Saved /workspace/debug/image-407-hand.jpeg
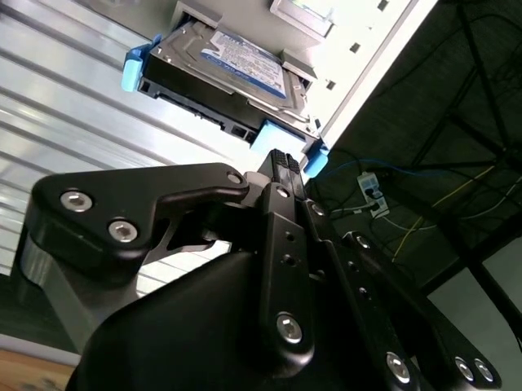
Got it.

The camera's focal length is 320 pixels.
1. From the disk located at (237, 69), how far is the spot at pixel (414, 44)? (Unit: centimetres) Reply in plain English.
The distance is about 108.7 cm.
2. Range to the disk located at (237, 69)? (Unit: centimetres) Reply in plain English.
20.4 cm from the camera.
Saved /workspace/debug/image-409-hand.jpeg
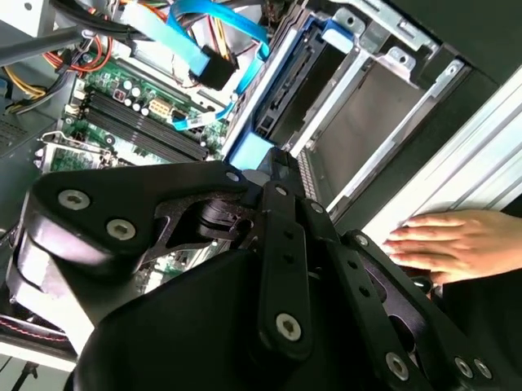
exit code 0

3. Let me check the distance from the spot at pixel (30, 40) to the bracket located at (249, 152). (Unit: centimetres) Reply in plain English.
Close to 17.0 cm.
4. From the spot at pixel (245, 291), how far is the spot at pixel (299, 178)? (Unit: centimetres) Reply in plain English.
About 7.8 cm apart.
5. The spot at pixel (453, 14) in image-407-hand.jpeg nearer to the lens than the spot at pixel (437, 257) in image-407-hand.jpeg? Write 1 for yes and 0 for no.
1
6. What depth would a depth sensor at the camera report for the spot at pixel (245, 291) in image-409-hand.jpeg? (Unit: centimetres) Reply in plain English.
7.8 cm or so.
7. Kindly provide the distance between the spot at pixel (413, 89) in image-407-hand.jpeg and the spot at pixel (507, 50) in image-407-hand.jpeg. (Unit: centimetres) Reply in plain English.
That's roughly 30.7 cm.
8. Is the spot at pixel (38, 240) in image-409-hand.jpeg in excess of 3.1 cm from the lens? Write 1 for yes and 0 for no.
1
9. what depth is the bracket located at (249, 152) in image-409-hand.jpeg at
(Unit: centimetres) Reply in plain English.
Around 20.5 cm.
